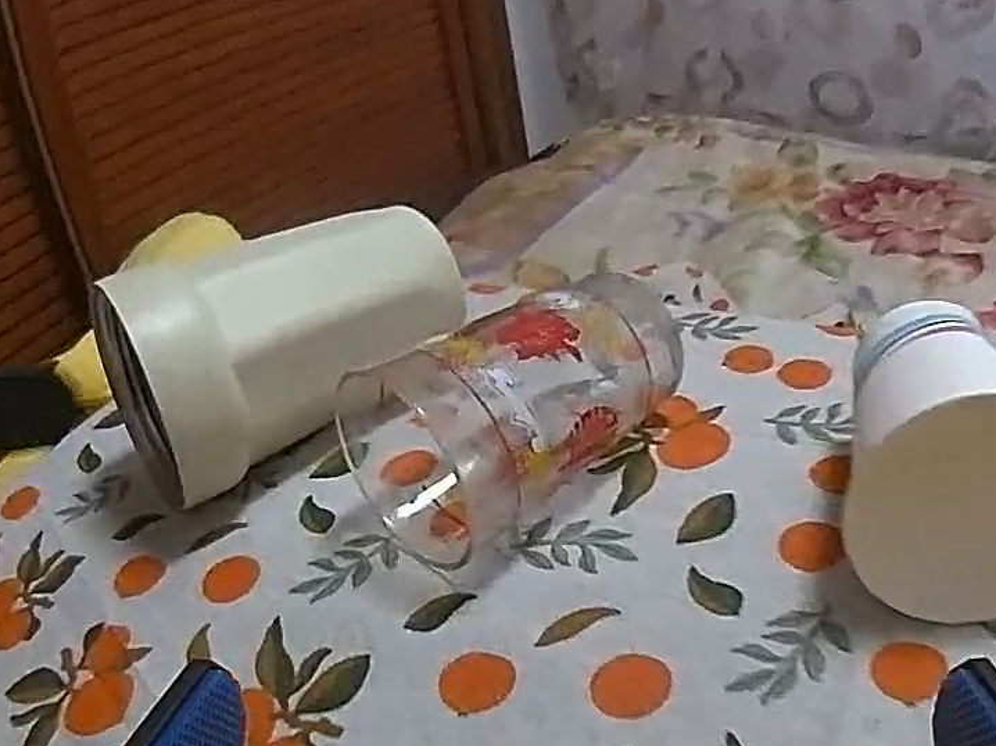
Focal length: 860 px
> If the image is turned a quarter turn clockwise, does the paper cup at x=975, y=490 end up higher or lower than the translucent plastic cup at x=466, y=433?
lower
> Which direction, left or right, in the image should the translucent plastic cup at x=466, y=433 be carried to place it onto the paper cup at x=975, y=490?
right
